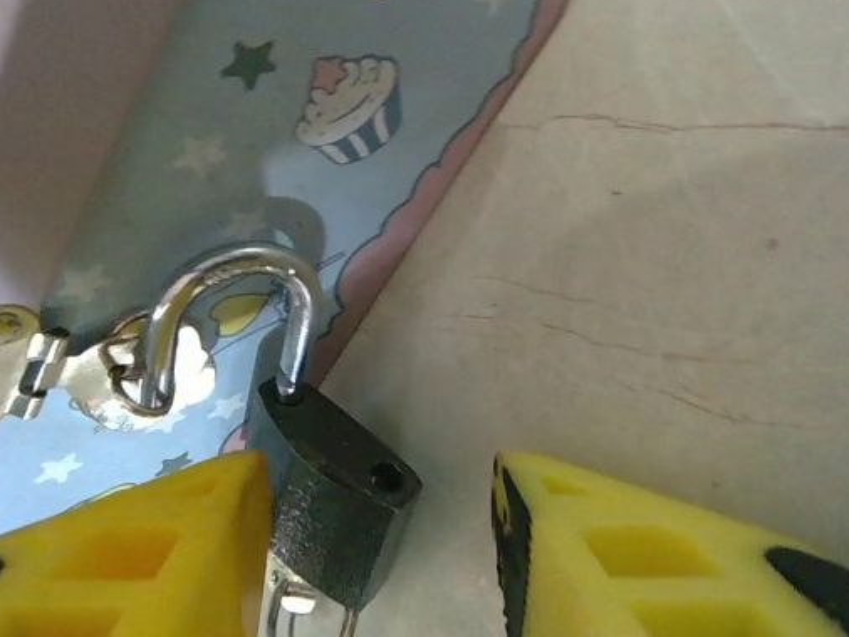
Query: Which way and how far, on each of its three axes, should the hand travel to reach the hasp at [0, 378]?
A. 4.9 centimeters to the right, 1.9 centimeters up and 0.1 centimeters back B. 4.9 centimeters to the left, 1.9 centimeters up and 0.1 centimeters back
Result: B.
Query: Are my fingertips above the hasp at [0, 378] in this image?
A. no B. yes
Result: A.
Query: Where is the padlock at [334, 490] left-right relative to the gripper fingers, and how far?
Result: 0.6 centimeters to the left
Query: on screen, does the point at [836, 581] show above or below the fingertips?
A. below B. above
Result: A.
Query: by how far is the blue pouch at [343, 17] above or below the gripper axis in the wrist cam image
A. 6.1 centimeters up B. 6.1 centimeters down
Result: A.
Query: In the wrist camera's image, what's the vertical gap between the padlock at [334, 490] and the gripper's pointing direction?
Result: 0.4 centimeters down
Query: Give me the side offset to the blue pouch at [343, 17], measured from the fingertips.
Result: 0.5 centimeters to the left
